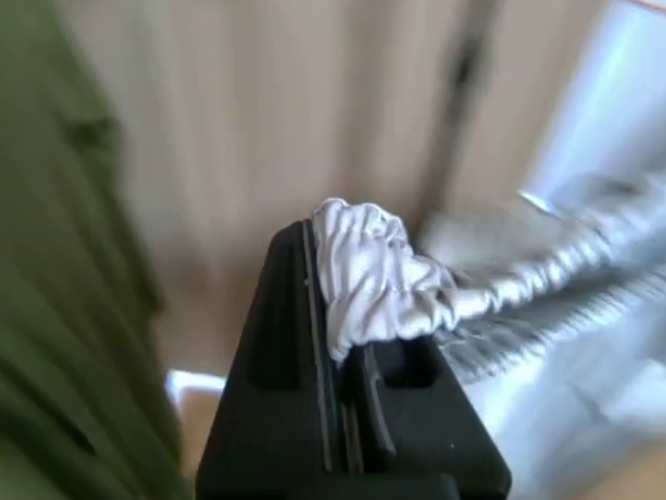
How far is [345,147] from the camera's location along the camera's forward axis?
0.83 m

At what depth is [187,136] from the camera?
64.4cm

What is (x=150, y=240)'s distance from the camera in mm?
707

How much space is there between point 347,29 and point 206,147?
25.0 centimetres

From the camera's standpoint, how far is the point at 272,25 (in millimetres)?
616

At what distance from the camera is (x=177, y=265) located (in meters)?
0.77

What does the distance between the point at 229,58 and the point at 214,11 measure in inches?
2.41

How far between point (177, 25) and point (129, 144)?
15.2 centimetres

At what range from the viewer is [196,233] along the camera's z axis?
2.477 feet

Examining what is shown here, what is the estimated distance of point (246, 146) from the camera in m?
0.71

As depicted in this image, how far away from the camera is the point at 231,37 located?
59.6 cm

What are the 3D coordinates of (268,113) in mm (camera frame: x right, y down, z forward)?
(-94, -192, 697)

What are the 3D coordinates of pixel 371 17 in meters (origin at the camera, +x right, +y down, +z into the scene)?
(0.051, -0.320, 0.695)

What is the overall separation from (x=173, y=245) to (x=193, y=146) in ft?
0.55

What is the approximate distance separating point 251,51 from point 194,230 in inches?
10.96

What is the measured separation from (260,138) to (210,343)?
0.45 m

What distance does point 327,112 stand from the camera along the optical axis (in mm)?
760

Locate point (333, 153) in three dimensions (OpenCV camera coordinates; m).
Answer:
(-0.002, -0.158, 0.820)
